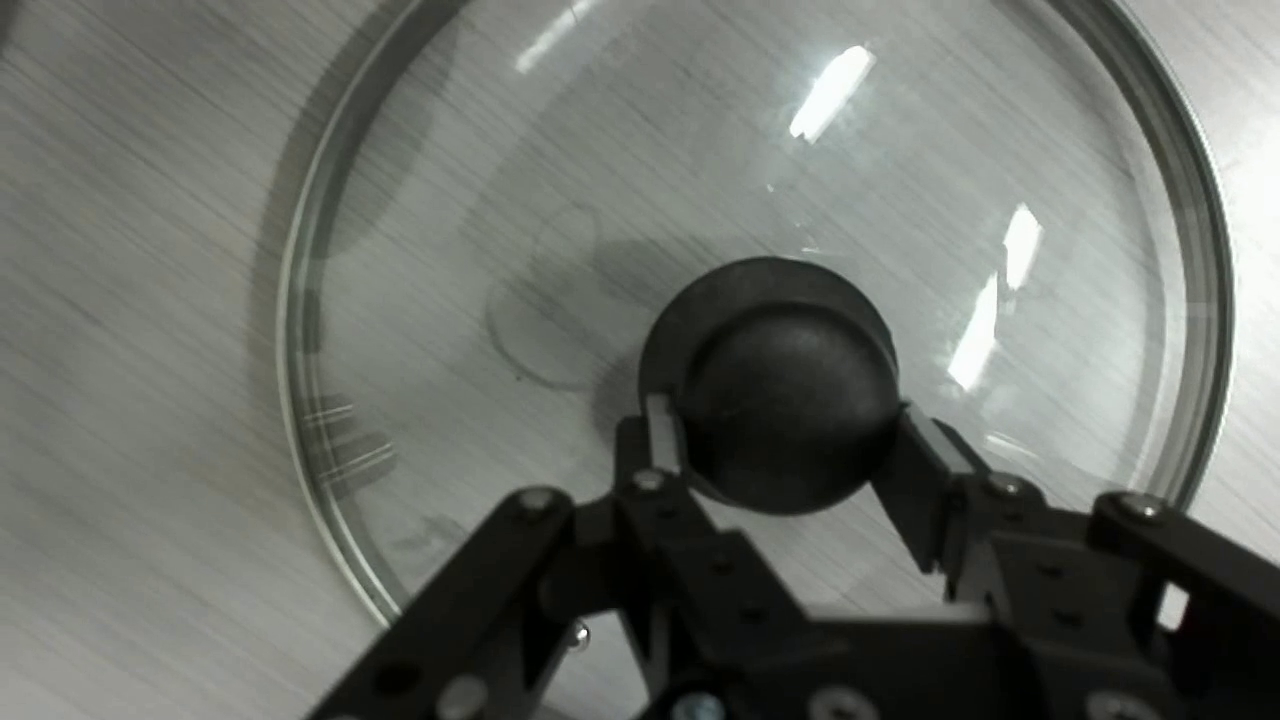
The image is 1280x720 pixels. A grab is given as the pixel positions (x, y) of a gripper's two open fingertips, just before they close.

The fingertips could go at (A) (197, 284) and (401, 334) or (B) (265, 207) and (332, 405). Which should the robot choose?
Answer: A

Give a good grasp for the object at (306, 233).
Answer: [[222, 295], [371, 317]]

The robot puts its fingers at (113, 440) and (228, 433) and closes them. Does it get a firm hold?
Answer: No

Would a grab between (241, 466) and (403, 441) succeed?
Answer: No

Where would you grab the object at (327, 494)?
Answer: [[284, 557], [405, 524]]

